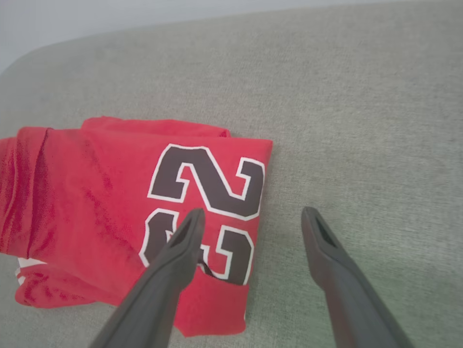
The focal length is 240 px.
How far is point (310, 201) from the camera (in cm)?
17.6
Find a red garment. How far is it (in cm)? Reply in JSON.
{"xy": [96, 186], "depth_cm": 18.0}
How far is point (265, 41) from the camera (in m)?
0.273
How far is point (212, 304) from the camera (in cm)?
14.4
